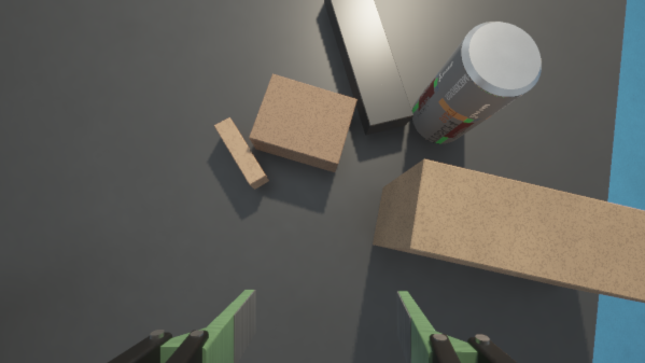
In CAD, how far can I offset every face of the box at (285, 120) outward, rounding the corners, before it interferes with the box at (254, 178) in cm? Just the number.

0.5

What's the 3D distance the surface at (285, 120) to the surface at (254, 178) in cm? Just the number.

6.5

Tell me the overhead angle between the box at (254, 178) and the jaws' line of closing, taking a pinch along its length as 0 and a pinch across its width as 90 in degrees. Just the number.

57

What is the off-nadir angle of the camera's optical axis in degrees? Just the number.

11

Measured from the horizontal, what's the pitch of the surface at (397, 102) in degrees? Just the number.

0

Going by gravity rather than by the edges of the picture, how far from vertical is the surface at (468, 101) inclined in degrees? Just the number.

0

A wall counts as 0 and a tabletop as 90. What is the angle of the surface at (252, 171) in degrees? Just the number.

90

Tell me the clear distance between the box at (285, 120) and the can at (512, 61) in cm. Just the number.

6.9

